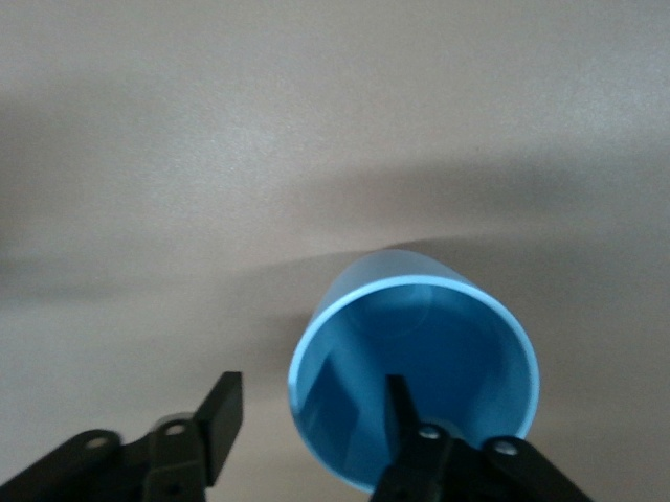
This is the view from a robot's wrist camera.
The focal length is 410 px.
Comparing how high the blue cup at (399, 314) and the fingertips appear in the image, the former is higher.
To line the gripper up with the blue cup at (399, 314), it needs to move 4.5cm right.
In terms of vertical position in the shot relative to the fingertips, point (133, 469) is further down.
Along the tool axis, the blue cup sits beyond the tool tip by 7.0cm.
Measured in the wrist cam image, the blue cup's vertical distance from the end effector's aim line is 2.3cm up.
